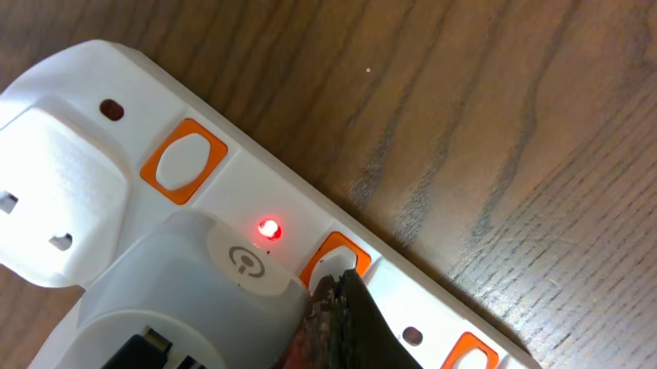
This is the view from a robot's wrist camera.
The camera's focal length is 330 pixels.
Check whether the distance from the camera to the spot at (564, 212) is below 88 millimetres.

No

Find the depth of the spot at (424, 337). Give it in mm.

Approx. 107 millimetres

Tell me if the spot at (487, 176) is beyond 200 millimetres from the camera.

No

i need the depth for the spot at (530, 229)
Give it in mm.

Approx. 119 millimetres

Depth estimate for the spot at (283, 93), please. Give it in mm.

Approx. 114 millimetres

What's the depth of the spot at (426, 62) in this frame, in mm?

Approx. 111 millimetres

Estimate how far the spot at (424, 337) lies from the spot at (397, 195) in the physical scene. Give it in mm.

Approx. 48 millimetres

